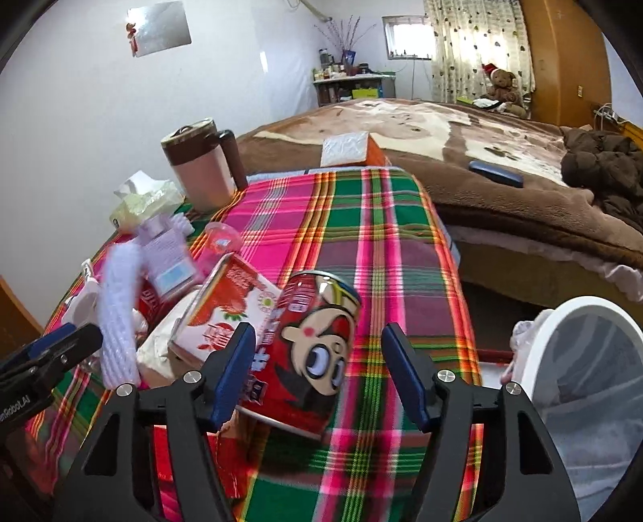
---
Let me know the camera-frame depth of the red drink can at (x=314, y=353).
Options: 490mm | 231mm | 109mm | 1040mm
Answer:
109mm
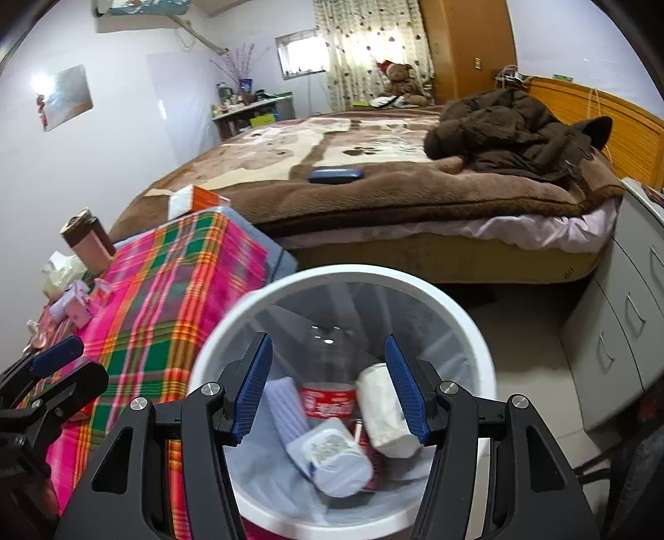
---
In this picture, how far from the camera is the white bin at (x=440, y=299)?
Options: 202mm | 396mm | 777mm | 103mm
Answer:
202mm
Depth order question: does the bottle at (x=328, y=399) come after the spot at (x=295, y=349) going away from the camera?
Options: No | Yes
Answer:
No
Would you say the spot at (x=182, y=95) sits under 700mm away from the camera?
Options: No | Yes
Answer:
No
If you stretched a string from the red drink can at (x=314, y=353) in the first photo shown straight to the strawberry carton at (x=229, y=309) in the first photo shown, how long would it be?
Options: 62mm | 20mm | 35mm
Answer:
62mm
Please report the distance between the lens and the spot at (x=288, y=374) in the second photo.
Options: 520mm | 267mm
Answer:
267mm
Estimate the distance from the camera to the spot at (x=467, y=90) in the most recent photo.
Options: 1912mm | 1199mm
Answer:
1199mm
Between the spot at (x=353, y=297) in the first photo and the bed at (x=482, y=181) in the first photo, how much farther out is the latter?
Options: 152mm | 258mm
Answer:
258mm
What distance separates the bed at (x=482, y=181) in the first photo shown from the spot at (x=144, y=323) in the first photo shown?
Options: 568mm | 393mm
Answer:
568mm
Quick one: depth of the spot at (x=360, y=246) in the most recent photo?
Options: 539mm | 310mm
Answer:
539mm
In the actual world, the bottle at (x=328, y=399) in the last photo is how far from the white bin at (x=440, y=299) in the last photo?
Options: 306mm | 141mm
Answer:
141mm
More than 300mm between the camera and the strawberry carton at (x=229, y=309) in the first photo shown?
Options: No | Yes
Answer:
No
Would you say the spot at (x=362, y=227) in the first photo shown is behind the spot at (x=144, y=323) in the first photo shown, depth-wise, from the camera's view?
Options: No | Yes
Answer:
Yes
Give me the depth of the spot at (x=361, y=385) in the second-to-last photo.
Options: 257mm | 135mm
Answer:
135mm
